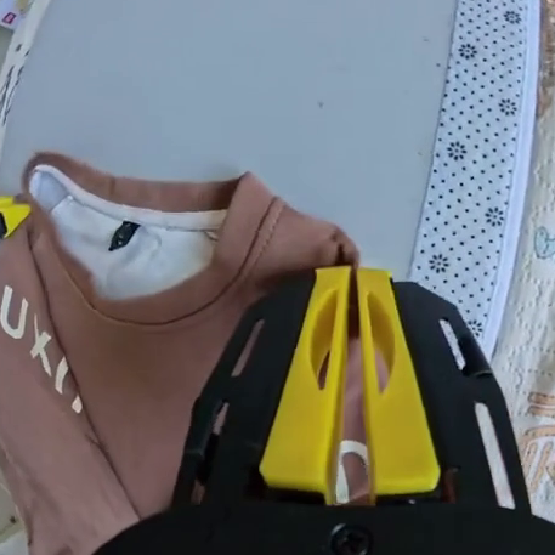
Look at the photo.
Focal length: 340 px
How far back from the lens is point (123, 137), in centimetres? Approximately 19.6 cm.
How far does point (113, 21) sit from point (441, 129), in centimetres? About 24.2 cm, straight-line.
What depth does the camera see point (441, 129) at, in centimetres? Around 13.3 cm.
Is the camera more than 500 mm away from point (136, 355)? no
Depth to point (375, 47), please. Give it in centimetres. The depth is 14.0 cm.
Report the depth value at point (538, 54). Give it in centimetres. 11.1 cm or so.
